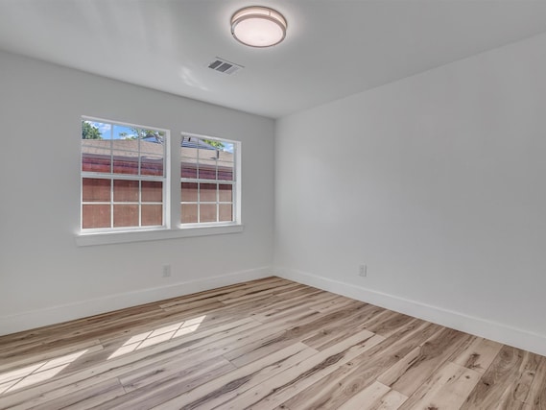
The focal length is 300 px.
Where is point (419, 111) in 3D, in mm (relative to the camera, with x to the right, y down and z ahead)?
(1508, -955, 3008)

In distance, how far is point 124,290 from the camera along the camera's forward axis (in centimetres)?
338

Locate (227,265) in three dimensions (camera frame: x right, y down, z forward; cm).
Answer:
(-63, 85, 424)

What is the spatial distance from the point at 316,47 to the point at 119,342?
2.99 meters

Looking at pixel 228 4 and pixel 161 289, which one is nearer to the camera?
pixel 228 4

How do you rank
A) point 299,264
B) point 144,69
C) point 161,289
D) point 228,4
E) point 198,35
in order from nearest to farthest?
point 228,4, point 198,35, point 144,69, point 161,289, point 299,264

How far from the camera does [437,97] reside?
9.42ft

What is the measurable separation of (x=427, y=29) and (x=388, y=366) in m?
2.53

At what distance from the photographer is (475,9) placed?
1.98m

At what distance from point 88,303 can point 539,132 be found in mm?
4371

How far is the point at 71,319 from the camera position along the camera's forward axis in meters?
3.03

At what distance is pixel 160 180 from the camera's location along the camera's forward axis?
3705 millimetres

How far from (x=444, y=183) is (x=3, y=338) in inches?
166

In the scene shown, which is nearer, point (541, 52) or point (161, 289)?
point (541, 52)

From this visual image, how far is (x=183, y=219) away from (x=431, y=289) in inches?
117

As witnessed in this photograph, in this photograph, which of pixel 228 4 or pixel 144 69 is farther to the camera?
pixel 144 69

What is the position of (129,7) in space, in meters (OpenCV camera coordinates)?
(-0.97, -1.34, 2.06)

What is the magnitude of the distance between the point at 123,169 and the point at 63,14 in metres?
1.62

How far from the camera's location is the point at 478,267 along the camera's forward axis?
2.61m

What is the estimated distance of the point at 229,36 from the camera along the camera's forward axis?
237 cm

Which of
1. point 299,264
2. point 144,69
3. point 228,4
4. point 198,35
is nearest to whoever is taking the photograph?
point 228,4

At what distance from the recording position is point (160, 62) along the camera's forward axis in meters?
2.85

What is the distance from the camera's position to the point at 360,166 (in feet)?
11.7
